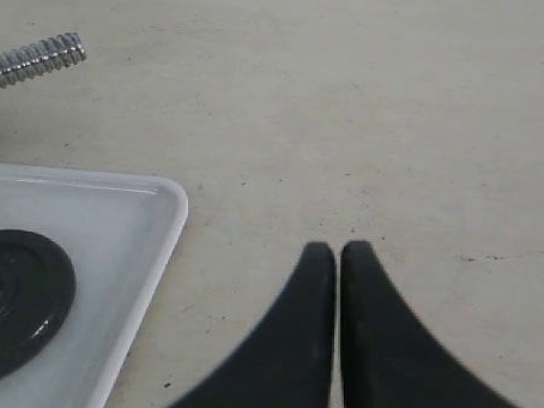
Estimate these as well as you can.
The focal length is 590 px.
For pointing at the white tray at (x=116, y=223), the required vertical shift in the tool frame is down.
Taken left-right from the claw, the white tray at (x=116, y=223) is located 14 cm left.
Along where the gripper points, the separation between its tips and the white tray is 22 cm.
